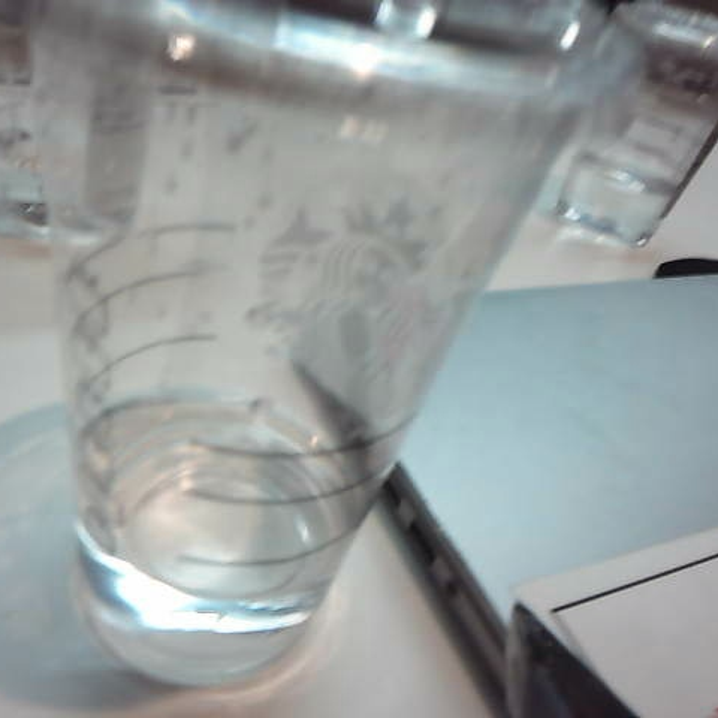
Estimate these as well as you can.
Input: Is the cup at pixel x=706, y=60 left or right of the gripper, and by how much, in m? Just the number. Count right as positive.
Output: +0.221
Input: Give me the range from the camera to the cup at pixel x=706, y=60. Use m. Just the number.
Output: 0.365
Input: How far is the cup at pixel x=706, y=60 displaced vertically from the end effector's aim, in the end effector frame, in m? Just the number. Positive means down.
Output: -0.043
